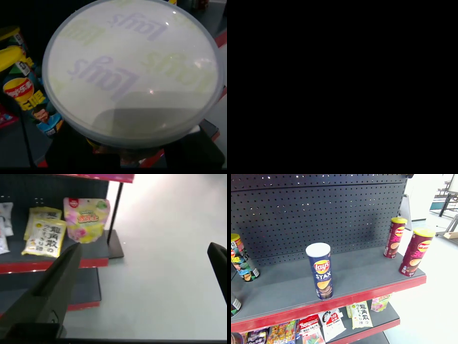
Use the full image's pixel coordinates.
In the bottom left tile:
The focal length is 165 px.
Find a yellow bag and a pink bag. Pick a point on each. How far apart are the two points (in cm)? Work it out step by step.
Yellow bag: pixel (44, 231), depth: about 68.3 cm
Pink bag: pixel (86, 219), depth: about 64.6 cm
Offset in the image plane: about 18.9 cm
Depth offset = 68.3 - 64.6 = 3.7 cm
Distance = sqrt(offset in the image plane^2 + depth offset^2) = sqrt(18.9^2 + 3.7^2) = 19.3 cm
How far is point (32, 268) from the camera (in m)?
0.636
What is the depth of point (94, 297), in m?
1.019
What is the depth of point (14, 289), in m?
0.913
